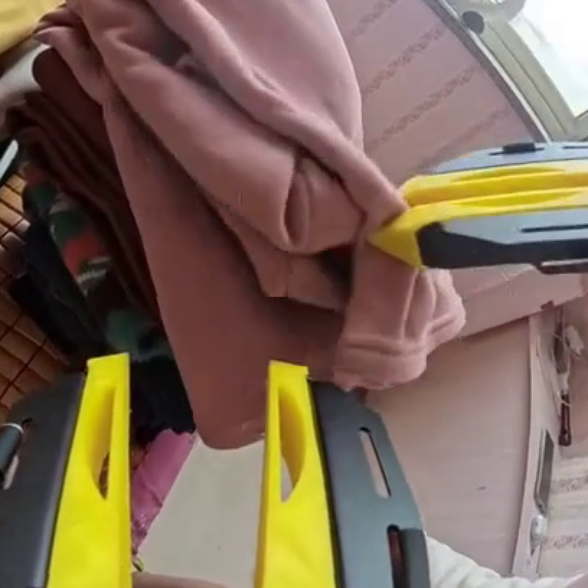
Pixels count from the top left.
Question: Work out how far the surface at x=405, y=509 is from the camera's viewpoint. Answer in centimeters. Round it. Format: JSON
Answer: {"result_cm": 8}

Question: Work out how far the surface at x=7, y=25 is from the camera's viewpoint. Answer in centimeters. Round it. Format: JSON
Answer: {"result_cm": 21}

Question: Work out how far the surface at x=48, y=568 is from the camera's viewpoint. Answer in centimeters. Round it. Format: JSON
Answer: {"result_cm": 5}

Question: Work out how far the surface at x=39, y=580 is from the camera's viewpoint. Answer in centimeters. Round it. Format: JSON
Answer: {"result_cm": 5}

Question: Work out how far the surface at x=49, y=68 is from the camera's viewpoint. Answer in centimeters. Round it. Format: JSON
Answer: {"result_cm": 22}

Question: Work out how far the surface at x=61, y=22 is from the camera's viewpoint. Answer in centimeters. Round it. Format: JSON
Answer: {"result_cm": 22}

